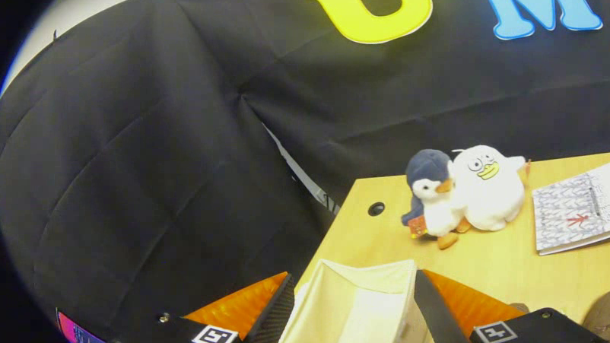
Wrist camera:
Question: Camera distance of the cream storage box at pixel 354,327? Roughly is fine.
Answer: Depth: 17 in.

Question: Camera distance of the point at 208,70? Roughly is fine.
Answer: Depth: 36 in.

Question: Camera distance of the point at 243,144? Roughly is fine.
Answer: Depth: 40 in.

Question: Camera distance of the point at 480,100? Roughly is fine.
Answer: Depth: 21 in.

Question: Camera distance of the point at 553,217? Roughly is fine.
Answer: Depth: 12 in.

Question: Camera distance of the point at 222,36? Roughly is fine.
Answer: Depth: 33 in.

